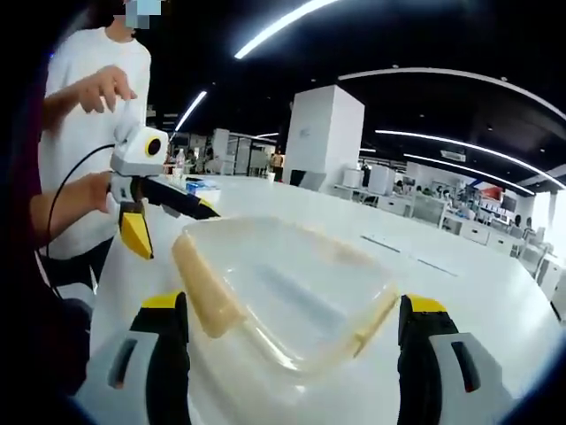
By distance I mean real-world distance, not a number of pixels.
distance the spot at pixel 315,320 to the spot at pixel 421,317 ... 0.5 ft.
distance the spot at pixel 266,134 to the spot at pixel 247,181 ... 15.4 ft.
distance the spot at pixel 397,213 to the spot at pixel 259,165 ... 15.2 ft.
